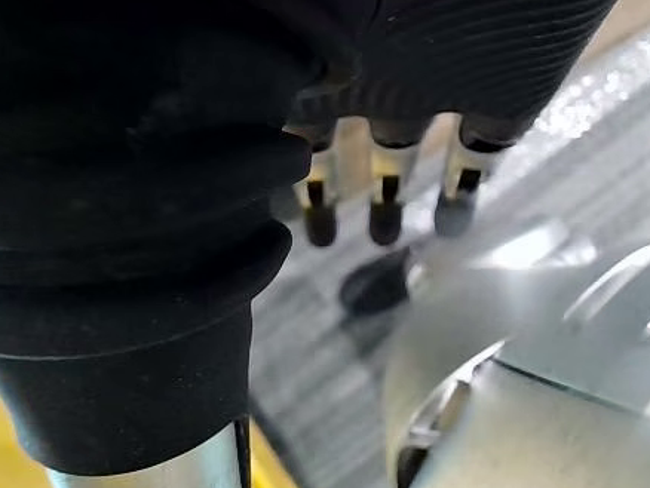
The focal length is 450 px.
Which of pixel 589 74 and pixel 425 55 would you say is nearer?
pixel 425 55

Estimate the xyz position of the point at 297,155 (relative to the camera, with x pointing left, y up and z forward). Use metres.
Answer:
(0.004, 0.013, 0.066)

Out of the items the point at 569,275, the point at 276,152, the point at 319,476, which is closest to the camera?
the point at 276,152

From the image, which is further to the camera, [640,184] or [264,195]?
[640,184]

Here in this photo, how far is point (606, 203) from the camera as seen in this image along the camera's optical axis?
569 mm

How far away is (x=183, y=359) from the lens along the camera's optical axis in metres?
0.059

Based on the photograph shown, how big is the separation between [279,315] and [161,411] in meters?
0.537

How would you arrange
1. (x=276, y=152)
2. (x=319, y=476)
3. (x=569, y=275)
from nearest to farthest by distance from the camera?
(x=276, y=152) → (x=569, y=275) → (x=319, y=476)

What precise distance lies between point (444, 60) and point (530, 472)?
7.8 cm

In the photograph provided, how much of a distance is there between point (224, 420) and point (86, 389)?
21mm

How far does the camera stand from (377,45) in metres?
0.077

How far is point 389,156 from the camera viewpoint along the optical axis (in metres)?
0.140

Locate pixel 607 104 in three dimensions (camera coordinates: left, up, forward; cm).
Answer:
(-35.2, 17.2, 58.0)

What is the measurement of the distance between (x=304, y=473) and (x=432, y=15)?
592mm

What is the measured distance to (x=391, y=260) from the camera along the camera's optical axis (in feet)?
1.937

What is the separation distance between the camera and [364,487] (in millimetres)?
553

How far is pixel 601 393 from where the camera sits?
7.5cm

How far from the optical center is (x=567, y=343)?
0.090 meters

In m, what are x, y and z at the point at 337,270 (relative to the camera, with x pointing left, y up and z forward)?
(-0.017, -0.036, 0.592)

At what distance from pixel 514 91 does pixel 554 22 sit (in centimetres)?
1.8

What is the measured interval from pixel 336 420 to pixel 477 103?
1.768ft

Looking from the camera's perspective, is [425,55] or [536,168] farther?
[536,168]

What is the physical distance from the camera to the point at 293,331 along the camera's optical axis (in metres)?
0.587
